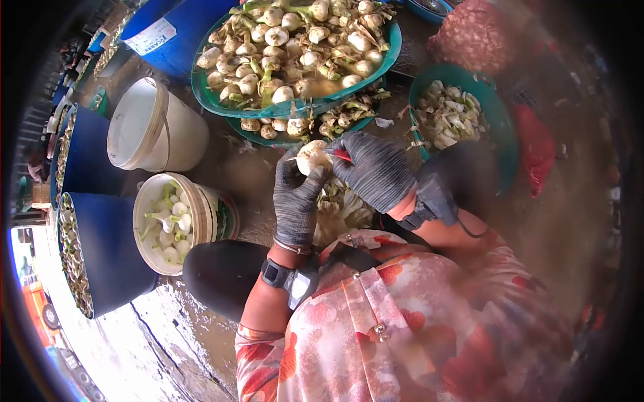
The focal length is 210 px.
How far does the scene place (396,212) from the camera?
0.867ft

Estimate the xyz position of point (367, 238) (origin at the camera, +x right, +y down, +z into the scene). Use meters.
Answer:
(0.083, 0.064, 0.382)

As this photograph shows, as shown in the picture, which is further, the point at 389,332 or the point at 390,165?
the point at 390,165

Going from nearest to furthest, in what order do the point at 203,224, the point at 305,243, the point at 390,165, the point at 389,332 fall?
the point at 389,332 → the point at 390,165 → the point at 305,243 → the point at 203,224

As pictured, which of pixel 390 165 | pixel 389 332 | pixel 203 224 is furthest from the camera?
pixel 203 224

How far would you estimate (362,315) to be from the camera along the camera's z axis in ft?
0.645

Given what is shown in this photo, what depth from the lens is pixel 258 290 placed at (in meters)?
0.293

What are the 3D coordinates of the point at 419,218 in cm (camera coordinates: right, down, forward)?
(12.9, 1.8, 25.7)

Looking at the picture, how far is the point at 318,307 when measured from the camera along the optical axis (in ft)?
0.760

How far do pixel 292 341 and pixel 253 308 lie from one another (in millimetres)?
99

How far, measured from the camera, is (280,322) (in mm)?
280

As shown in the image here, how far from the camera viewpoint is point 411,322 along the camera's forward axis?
0.547 ft

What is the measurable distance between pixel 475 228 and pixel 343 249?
22.7 cm

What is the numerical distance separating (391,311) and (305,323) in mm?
106

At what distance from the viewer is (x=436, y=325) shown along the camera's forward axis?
0.497ft

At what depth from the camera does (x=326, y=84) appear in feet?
1.278

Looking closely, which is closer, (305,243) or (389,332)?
(389,332)

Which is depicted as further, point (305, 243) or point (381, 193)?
point (305, 243)

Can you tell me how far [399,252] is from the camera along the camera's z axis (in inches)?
12.39

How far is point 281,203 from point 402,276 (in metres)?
0.191

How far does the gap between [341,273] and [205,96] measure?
19.26 inches

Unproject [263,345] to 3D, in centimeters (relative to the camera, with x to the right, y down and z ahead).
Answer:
(-9.2, 21.7, 25.4)

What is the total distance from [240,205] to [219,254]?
52.7cm
